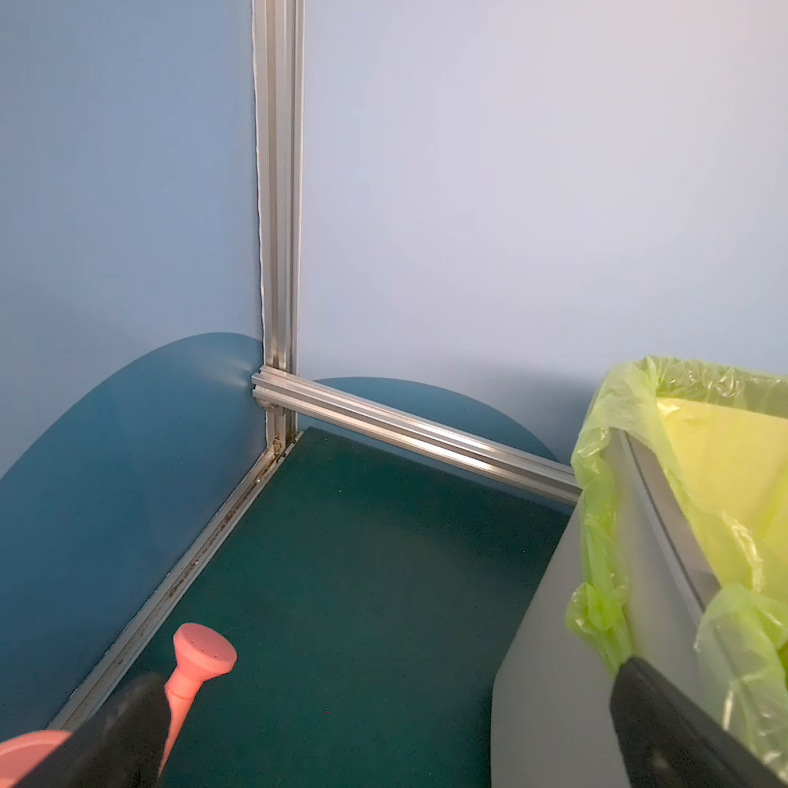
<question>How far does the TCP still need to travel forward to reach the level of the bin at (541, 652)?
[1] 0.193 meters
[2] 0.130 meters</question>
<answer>2</answer>
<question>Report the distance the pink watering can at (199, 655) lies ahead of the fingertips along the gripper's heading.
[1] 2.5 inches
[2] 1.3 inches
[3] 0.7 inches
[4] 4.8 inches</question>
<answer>4</answer>
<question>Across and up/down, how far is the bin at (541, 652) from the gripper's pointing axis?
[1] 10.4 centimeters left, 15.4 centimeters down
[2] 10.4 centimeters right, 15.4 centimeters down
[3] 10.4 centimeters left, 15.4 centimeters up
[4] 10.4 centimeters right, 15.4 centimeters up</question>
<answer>2</answer>
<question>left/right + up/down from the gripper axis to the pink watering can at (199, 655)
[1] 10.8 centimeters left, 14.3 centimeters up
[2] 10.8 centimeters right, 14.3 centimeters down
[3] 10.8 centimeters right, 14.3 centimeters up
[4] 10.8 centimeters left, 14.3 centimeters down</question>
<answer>4</answer>
